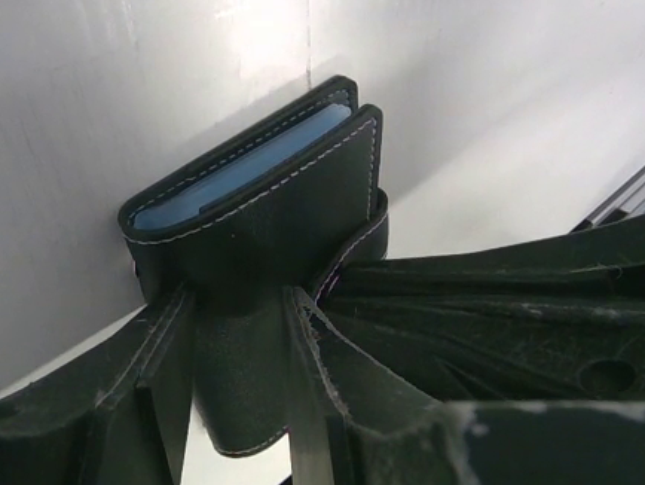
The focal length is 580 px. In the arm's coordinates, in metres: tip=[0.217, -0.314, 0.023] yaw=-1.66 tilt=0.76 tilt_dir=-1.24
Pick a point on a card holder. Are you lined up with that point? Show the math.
Card holder: at (284, 204)
Going straight down, the gripper lands at: (229, 284)
Offset right in the image ≈ 0.017 m
Offset up in the image ≈ 0.018 m
Image right, in the arm's axes = (cos(yaw), sin(yaw)) = (cos(-1.66), sin(-1.66)) = (-0.089, -0.996)
Image up, in the arm's axes = (-sin(yaw), cos(yaw)) = (0.996, -0.089)
Move = offset right × image right + offset up × image up = 0.017 × (-0.089, -0.996) + 0.018 × (0.996, -0.089) = (0.016, -0.019) m
Target = tip + move = (0.217, -0.314) + (0.016, -0.019) = (0.233, -0.333) m
Length of the move = √(0.016² + (-0.019)²) = 0.025 m
Lined up (within 0.02 m)? 0.025 ≥ 0.02, so no
